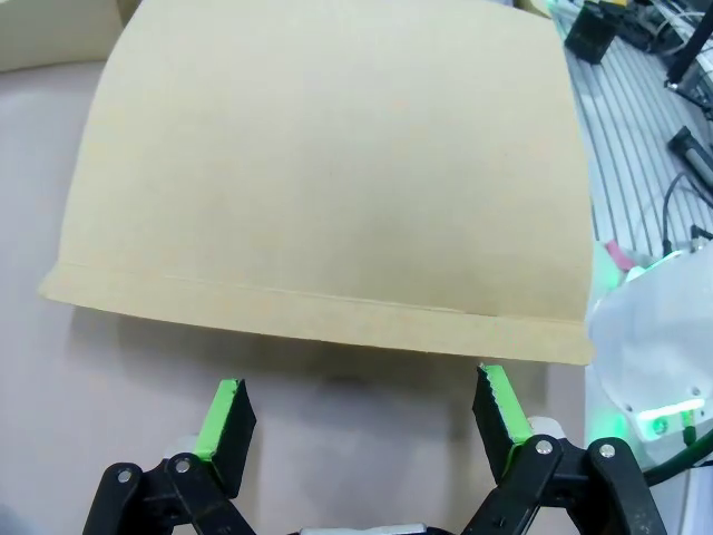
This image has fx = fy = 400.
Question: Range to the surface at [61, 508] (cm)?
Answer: 13.2cm

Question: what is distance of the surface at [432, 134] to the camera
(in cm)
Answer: 15.8cm

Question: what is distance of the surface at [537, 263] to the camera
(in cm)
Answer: 15.7cm

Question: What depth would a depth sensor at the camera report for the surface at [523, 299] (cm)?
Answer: 15.6cm

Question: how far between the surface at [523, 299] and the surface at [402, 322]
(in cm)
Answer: 5.3cm

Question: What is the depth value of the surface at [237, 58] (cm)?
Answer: 16.1cm

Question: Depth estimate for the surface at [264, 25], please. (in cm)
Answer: 16.7cm

